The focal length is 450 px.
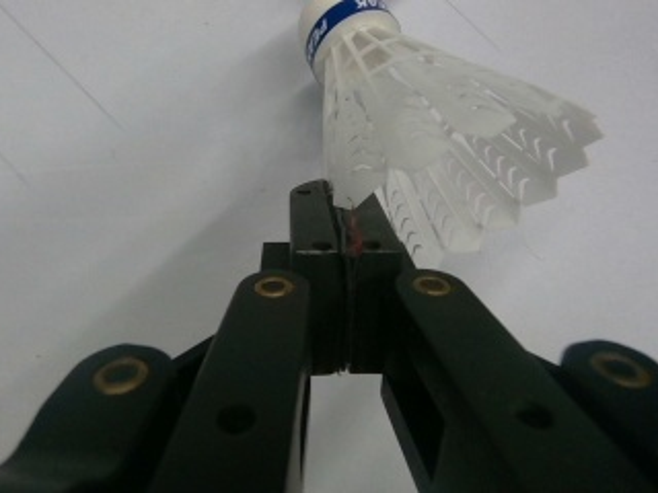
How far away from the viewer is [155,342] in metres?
0.12

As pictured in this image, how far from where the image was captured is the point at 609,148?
0.545ft

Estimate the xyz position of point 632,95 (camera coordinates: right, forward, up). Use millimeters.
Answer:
(114, 173, 57)

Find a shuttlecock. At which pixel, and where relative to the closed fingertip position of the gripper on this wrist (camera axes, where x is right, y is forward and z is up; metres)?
(424, 132), offset (0.021, -0.014, 0.019)

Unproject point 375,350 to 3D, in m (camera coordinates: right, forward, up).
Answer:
(0.009, 0.089, -0.020)

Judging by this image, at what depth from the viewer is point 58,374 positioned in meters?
0.12

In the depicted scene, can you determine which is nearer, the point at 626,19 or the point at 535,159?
the point at 535,159

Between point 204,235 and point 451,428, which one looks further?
point 204,235

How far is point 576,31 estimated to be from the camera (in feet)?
0.57

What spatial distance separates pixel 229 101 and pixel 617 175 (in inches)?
5.46

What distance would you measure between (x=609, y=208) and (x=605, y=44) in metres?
0.07

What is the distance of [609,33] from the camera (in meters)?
0.18

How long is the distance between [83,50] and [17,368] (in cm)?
9.7

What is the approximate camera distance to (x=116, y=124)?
0.13 m

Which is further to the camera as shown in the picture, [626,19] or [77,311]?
[626,19]

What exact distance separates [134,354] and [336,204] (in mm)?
55

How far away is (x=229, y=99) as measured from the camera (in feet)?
0.47

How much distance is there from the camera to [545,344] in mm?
145
